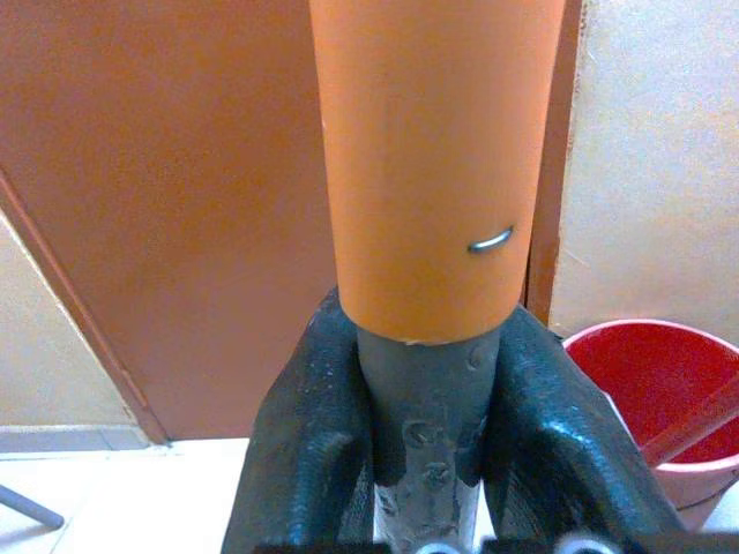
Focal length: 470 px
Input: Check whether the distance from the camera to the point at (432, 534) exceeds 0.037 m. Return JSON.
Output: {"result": true}
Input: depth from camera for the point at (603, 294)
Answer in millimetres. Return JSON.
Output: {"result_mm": 734}
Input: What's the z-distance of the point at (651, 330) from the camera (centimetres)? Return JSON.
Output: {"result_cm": 73.0}
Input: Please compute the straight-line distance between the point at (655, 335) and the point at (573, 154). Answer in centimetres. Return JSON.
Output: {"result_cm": 33.1}
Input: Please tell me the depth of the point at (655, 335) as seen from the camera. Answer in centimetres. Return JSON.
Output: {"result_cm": 73.1}
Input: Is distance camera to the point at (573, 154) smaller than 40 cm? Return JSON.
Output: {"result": false}
